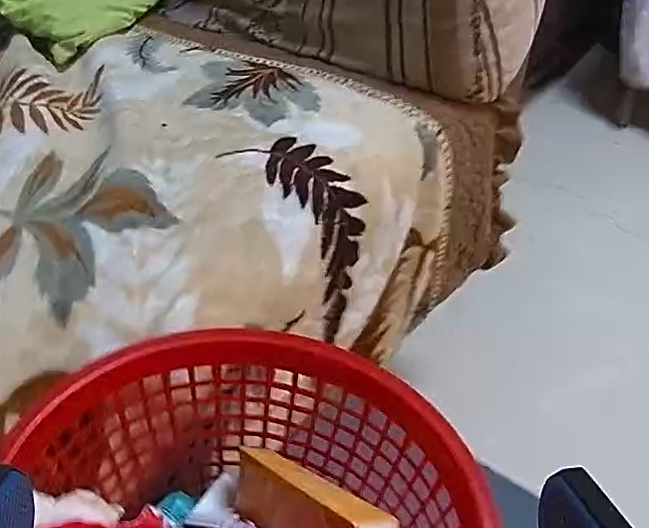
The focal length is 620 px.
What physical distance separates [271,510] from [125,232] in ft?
0.60

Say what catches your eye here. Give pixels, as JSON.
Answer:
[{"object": "red mesh basket", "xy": [429, 453]}]

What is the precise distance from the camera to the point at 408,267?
514mm

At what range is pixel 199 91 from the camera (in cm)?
52.3

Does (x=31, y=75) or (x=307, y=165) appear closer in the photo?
(x=307, y=165)

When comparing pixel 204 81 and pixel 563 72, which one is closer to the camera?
pixel 204 81

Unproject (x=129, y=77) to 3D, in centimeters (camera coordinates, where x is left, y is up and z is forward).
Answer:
(17.9, 17.5, 53.0)

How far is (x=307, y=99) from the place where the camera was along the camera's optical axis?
51.5cm

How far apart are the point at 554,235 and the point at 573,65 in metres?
1.02

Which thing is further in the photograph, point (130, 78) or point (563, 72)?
point (563, 72)

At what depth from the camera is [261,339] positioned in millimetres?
287

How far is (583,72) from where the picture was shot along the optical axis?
6.242ft

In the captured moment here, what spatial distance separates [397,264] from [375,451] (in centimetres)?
24.2

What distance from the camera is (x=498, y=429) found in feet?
2.60

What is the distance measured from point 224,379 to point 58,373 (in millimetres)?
84

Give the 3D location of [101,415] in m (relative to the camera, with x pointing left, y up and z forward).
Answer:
(0.104, -0.070, 0.267)

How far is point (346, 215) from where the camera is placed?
0.42m

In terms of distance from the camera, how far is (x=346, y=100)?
0.52 meters
